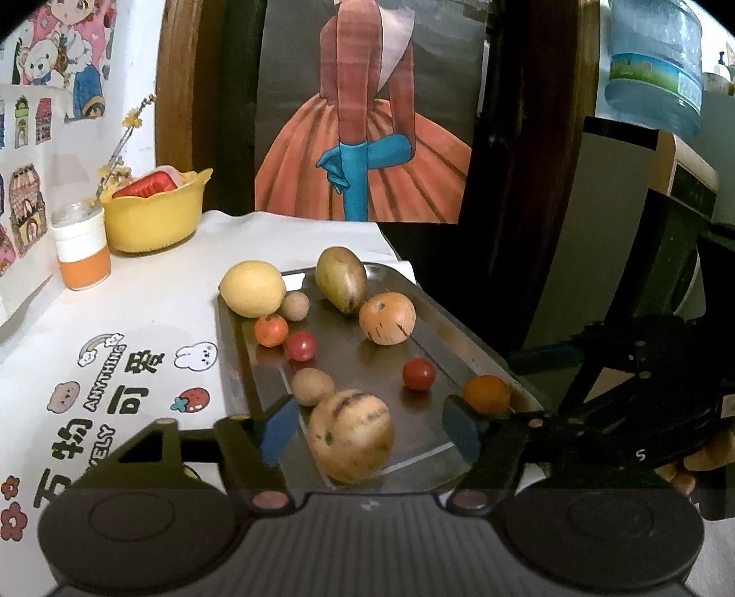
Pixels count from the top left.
From this vantage point, how far off is point (566, 284)? (Unit: centimeters) Answer in a sentence.
Answer: That's 72.7 cm.
How much more distant than point (242, 402) is point (257, 329)? (Unit: centimeters) Tell me briefly.
Answer: Around 5.7 cm deeper.
How much distance separates the camera from point (382, 29)? (Unit: centimeters) Tell me briefly.
Answer: 62.8 cm.
